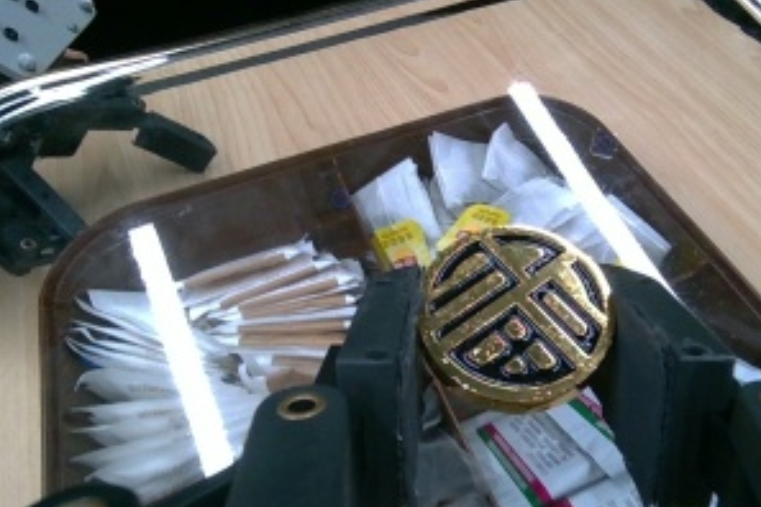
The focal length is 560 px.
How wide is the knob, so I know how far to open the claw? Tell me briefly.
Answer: 31 mm, roughly.
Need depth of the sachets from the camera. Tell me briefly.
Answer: About 236 mm from the camera.
